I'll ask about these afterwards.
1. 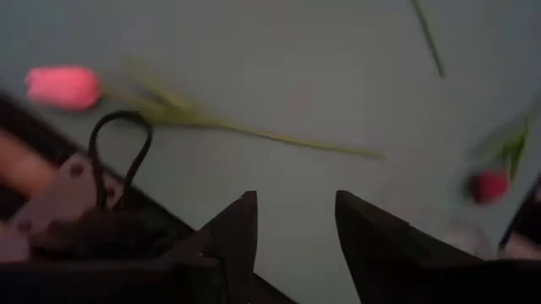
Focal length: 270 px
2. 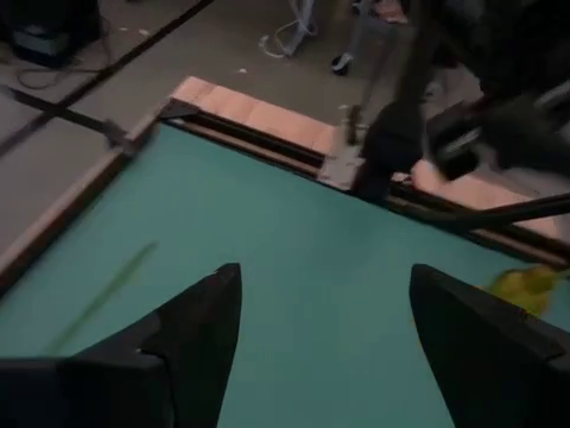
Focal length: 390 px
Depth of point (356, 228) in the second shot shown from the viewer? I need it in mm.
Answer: 584
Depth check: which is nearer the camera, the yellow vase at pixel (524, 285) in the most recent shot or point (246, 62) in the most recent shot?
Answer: yellow vase at pixel (524, 285) in the most recent shot
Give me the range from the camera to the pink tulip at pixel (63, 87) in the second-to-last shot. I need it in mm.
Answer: 217
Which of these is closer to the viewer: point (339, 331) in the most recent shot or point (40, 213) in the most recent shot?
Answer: point (339, 331) in the most recent shot
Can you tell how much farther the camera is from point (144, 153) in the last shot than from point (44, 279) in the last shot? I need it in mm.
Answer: 153
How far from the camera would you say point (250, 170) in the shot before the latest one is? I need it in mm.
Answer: 280
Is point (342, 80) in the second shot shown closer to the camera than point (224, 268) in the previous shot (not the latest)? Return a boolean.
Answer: false
